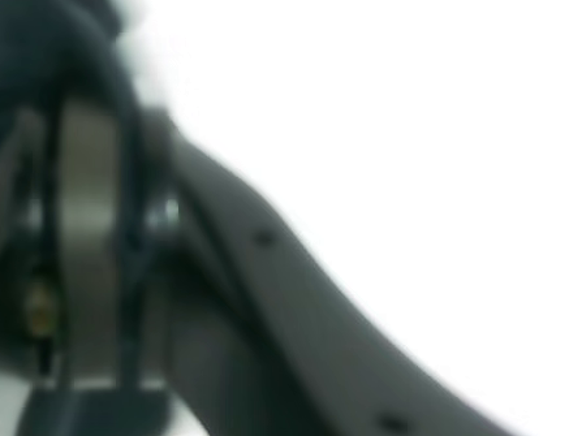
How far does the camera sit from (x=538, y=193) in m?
0.423

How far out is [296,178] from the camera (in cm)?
36.7

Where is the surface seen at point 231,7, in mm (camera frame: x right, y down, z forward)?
(-33, -114, 385)

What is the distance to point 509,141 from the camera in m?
0.428

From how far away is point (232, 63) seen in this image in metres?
0.374

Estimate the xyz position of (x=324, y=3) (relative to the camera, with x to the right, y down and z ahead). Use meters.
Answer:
(0.017, -0.121, 0.410)

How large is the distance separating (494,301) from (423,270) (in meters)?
0.039

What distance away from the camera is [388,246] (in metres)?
0.376

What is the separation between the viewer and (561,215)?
424 mm

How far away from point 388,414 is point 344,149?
0.327m

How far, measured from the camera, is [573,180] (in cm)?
43.6

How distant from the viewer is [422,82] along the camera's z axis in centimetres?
41.8

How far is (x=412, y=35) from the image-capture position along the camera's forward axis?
425 millimetres

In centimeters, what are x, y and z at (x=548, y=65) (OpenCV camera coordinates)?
(14.4, -9.0, 45.6)
